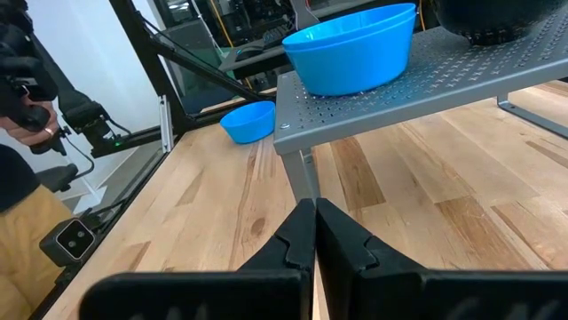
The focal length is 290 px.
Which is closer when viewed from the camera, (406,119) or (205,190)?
(406,119)

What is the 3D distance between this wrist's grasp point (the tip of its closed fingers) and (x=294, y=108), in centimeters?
17.1

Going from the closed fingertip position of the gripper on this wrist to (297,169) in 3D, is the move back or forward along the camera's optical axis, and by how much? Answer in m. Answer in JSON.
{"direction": "forward", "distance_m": 0.123}

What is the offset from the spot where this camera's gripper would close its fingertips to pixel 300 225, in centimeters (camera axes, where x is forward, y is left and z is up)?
(-2.9, 0.7, 0.1)

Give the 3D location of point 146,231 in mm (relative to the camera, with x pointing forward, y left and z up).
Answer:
(417, 204, -102)

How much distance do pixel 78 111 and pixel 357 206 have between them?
741 mm

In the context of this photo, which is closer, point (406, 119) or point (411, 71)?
point (406, 119)

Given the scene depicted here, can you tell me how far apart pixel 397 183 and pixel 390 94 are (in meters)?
0.150

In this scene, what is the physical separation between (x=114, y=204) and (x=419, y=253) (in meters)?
0.495

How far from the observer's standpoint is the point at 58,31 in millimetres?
2131

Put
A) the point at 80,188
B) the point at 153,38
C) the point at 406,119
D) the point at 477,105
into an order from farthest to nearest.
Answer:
the point at 80,188 > the point at 153,38 > the point at 477,105 > the point at 406,119

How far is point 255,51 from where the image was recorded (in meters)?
1.155

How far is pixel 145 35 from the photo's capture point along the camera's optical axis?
2.147 ft

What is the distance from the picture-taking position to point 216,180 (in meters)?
0.493

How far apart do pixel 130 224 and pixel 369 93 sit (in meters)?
0.406

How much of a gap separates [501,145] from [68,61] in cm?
275.2

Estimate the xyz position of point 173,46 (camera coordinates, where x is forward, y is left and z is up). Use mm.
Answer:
(697, 277, 279)

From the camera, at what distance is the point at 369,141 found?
45.4cm

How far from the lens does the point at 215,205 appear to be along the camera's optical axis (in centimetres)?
42.6

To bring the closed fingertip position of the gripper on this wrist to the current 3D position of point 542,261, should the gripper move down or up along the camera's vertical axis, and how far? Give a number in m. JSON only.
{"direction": "down", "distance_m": 0.058}

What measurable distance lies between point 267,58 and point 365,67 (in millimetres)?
928

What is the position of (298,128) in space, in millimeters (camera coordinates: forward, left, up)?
(225, -9, 26)

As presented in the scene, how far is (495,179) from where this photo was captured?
1.005ft

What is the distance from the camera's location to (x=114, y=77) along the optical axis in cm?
249.6

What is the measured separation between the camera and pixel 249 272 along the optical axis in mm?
35

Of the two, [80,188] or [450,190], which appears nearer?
[450,190]

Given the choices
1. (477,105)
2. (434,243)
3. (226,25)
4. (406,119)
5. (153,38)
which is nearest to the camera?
(406,119)
